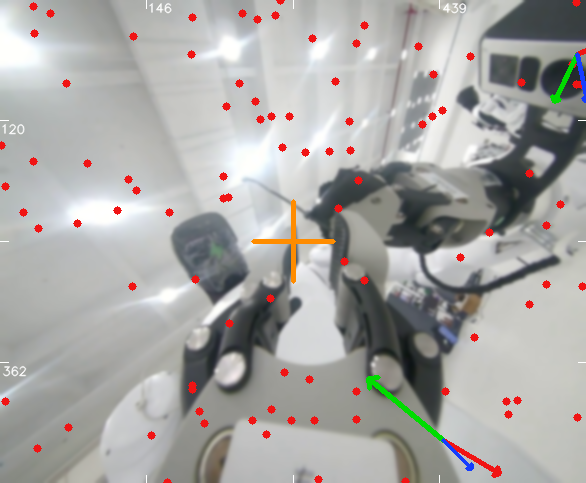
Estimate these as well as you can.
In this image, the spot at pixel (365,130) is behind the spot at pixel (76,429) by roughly 330cm.
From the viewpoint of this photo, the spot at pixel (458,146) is 677cm away.
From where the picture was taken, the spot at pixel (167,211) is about 446cm away.
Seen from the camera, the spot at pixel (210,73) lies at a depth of 420cm.
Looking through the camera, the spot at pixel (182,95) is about 402cm away.
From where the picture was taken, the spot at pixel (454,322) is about 424cm away.
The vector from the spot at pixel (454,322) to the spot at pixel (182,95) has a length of 720cm.
